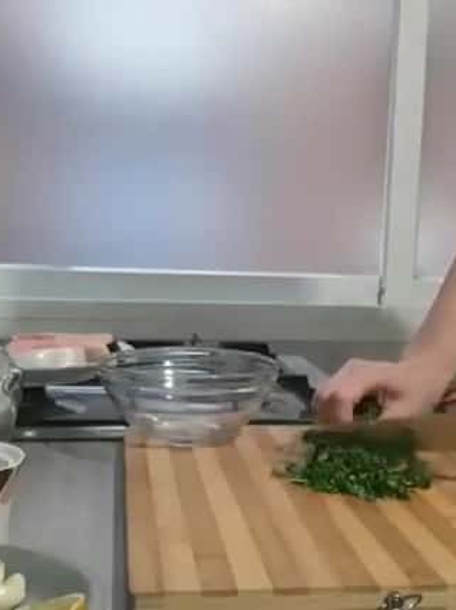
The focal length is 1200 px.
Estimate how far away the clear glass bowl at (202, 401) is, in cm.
98.2
